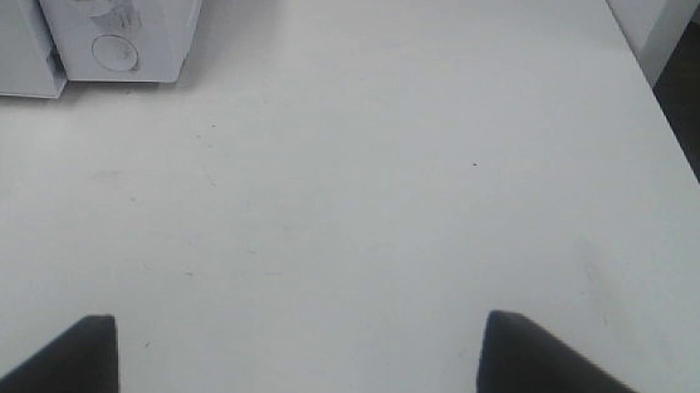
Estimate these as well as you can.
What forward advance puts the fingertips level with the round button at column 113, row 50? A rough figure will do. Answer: The round button at column 113, row 50: 16 in.
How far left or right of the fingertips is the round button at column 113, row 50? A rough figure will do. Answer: Estimate: 5 in left.
